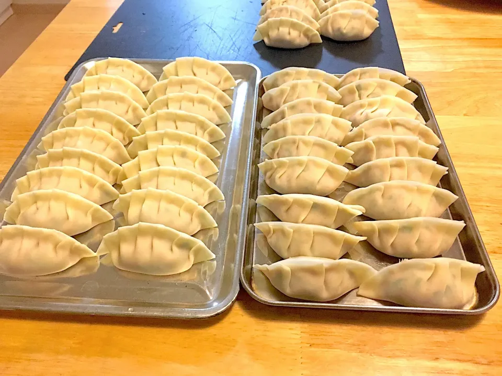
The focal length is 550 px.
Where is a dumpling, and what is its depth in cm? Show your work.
Pixel: (426, 283)
Opposite edges: (360, 285), (475, 281)
Size in pixels = sqrt((475 - 360)^2 + (285 - 281)^2) = 115 px
Real size: about 8.8 cm
Depth = focal length * real size / size in pixels = 550 * 8.8 / 115 = 42.1 cm
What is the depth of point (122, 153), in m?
0.546
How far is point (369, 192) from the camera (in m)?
0.477
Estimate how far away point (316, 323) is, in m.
0.417
